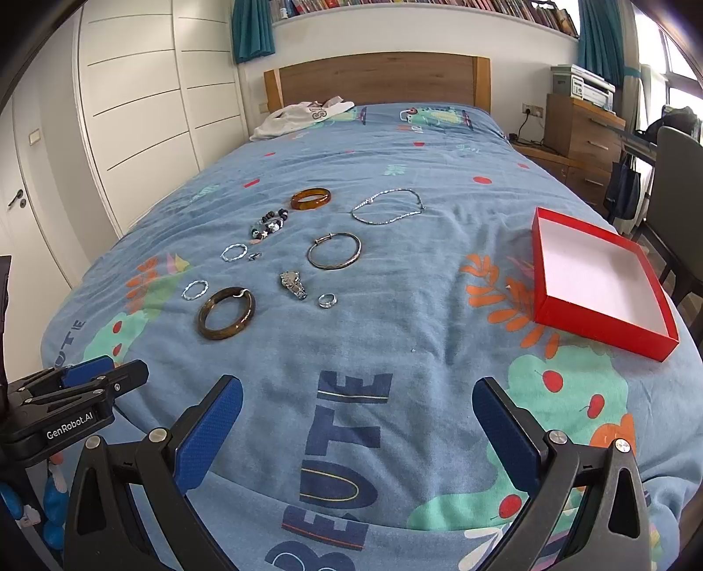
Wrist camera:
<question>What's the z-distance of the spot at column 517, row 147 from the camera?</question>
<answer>121.4 centimetres</answer>
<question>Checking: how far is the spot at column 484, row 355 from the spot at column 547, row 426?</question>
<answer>8.7 centimetres</answer>
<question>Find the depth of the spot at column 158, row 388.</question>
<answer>21.4 centimetres</answer>
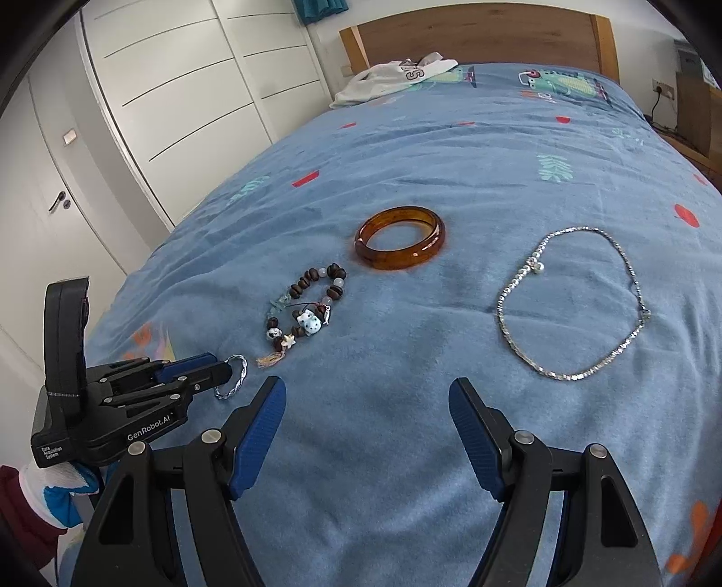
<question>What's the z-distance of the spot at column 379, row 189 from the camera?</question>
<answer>29.1 centimetres</answer>
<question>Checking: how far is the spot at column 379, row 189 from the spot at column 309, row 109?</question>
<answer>163.2 centimetres</answer>
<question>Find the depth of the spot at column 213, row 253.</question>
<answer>31.7 centimetres</answer>
